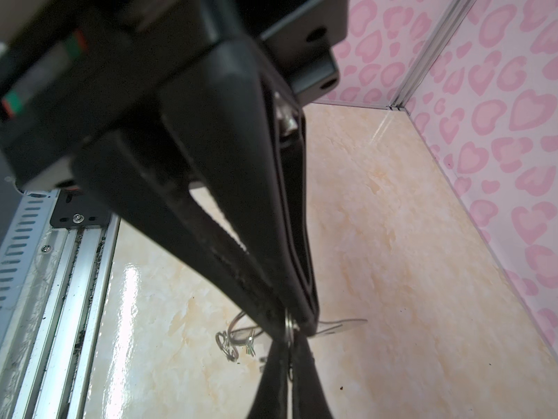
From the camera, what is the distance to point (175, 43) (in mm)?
46

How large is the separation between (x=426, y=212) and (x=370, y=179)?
5.48 inches

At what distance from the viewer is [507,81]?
1.565 ft

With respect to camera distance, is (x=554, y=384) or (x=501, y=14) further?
(x=501, y=14)

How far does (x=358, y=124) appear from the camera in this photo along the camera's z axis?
2.051 feet

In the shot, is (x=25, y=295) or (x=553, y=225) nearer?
(x=25, y=295)

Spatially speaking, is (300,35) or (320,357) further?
(320,357)

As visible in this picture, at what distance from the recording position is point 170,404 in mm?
278

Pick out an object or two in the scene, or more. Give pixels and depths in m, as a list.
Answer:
- flat metal key blade (342,322): 0.358 m

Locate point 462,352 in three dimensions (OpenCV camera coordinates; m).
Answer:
(0.299, 0.217, 0.368)

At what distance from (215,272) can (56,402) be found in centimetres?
34.6

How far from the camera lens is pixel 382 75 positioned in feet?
2.255

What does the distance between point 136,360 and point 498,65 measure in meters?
0.825

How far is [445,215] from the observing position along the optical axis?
51.5 centimetres

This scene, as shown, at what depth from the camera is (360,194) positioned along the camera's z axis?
0.498 metres

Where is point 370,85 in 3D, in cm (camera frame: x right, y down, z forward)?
(28.2, -35.6, 70.8)

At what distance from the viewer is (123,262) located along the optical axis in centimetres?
34.7

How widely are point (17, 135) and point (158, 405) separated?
0.323m
